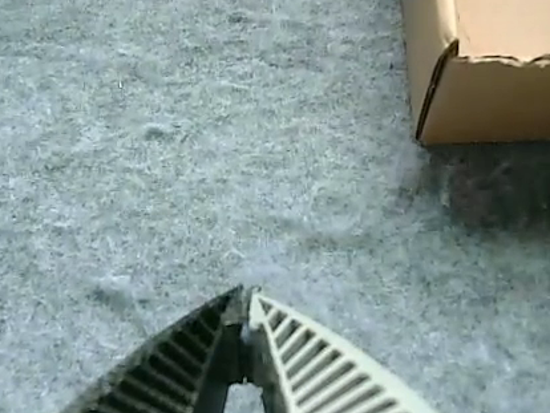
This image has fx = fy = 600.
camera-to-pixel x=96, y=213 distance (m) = 0.19
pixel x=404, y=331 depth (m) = 0.16
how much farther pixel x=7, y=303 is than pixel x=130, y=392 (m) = 0.08
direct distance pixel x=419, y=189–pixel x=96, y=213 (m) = 0.10
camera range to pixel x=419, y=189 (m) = 0.18
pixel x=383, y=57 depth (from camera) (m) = 0.19
